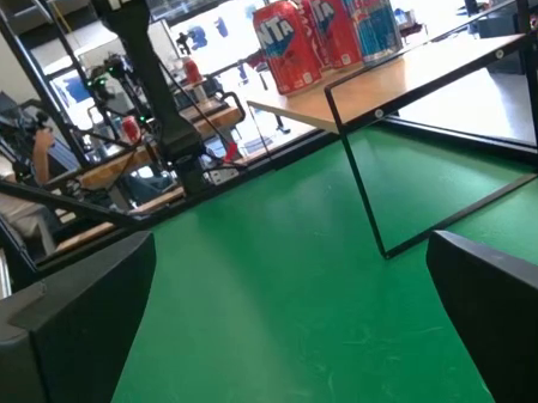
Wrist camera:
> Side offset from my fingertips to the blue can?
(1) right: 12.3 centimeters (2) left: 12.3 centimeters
(1)
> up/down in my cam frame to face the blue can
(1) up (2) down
(1)
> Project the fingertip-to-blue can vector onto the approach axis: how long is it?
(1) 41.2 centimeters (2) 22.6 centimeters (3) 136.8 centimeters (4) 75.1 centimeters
(1)
